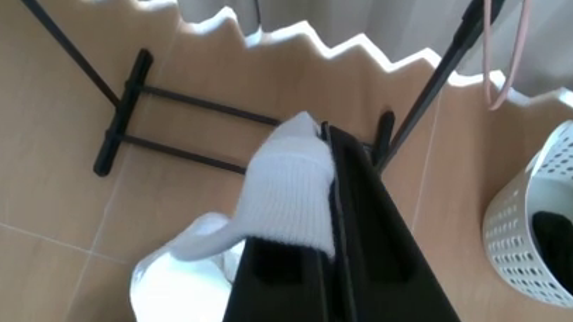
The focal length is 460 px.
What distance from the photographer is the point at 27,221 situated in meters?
1.290

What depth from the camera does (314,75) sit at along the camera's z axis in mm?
1390

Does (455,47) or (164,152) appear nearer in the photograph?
(455,47)

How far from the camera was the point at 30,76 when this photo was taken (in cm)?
141.7

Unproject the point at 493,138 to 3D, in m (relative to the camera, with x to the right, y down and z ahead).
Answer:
(0.599, -0.065, 1.323)

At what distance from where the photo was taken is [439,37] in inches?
50.70

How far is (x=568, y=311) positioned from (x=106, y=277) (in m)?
1.234

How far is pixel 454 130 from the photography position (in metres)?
1.332

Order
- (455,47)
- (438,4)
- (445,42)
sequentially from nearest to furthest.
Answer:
(455,47)
(438,4)
(445,42)

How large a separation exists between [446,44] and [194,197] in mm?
833

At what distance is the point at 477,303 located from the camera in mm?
1200

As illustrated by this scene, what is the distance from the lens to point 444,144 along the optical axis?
1.321 m

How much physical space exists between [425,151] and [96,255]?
0.974 metres

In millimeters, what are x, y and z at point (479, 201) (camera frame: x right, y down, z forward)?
(537, 114, 1273)

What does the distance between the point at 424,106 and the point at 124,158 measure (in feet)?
2.990

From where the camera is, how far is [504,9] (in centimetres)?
104.8

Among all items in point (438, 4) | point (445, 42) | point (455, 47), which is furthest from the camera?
point (445, 42)

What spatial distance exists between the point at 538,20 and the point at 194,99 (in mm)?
922

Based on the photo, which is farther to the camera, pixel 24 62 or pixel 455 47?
pixel 24 62

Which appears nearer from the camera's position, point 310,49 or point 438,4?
point 438,4

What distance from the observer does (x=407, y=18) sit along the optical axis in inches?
45.19

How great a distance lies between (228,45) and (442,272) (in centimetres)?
91.0

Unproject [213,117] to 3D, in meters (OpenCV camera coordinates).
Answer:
(-0.217, -0.130, 1.362)
